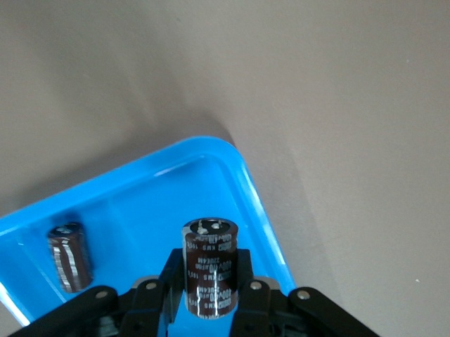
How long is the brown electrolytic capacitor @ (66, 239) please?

~6.4 cm.

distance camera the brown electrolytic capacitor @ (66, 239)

~24.3 cm.

